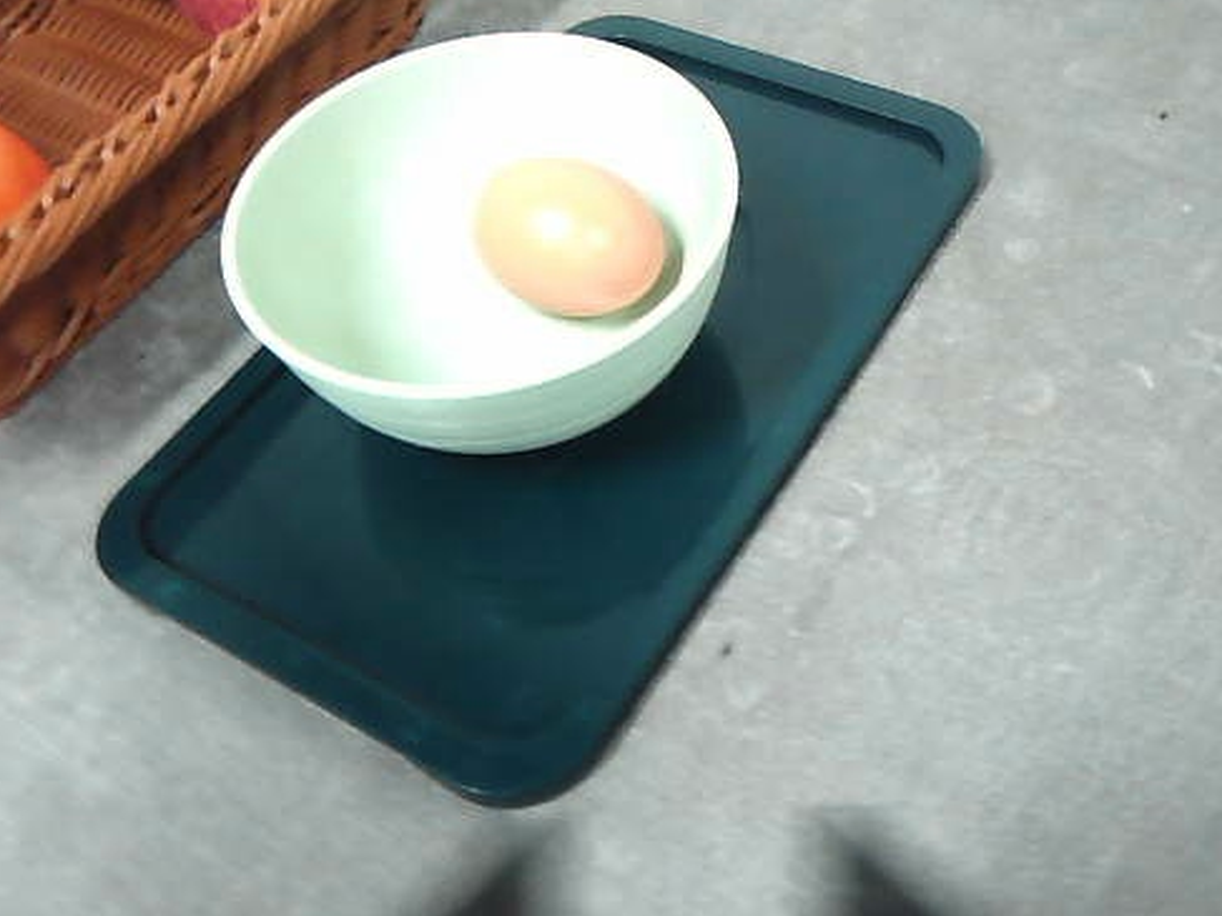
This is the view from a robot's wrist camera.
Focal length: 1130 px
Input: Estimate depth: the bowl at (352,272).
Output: 32.6 centimetres
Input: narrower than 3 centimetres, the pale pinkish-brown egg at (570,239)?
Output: no
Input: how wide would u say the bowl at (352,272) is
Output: 12.9 centimetres
